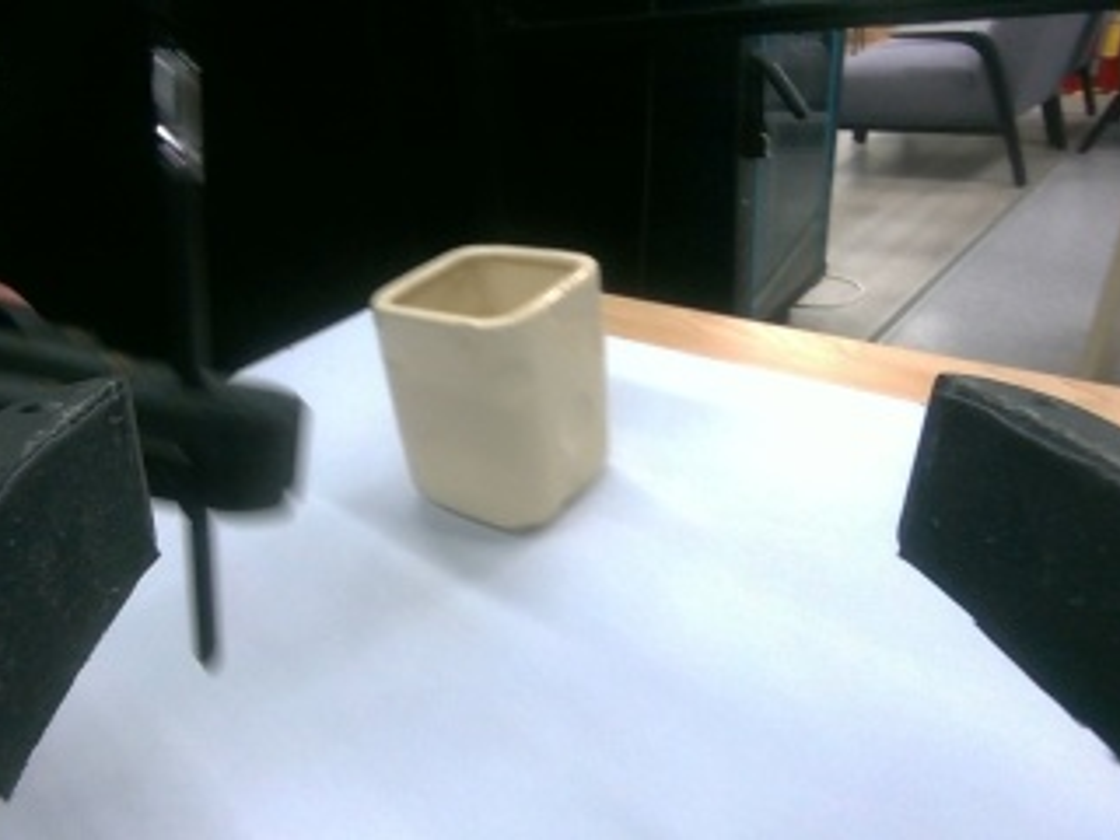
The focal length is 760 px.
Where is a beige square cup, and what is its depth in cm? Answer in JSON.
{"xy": [484, 449], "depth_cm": 32.6}
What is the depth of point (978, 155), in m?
3.115
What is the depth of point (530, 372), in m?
0.306
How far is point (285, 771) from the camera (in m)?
0.260
